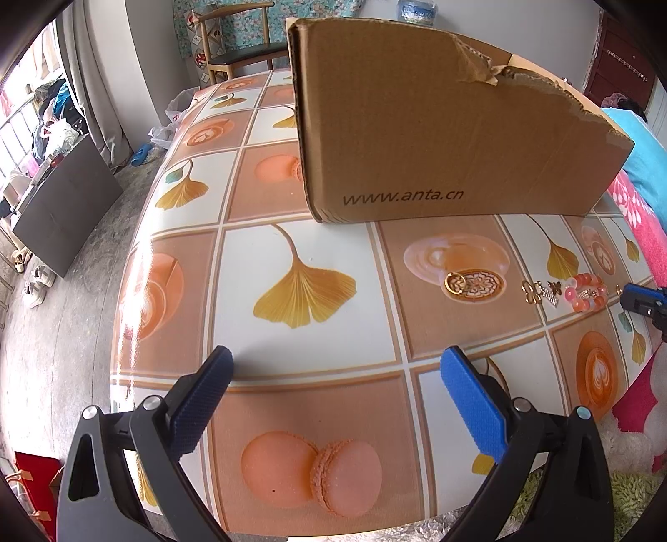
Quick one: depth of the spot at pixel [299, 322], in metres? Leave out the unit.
0.123

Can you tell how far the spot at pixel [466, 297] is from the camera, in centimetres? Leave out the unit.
12.9

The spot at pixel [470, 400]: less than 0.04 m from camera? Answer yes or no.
No

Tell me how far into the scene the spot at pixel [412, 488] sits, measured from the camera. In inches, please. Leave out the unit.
3.2

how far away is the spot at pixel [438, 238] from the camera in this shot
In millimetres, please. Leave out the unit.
149

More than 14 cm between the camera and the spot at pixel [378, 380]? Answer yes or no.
No

